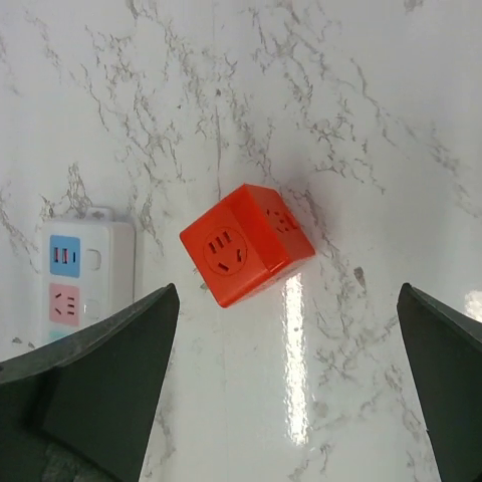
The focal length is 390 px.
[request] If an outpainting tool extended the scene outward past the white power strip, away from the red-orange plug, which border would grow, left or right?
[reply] Left
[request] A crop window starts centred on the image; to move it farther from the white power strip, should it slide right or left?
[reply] Right
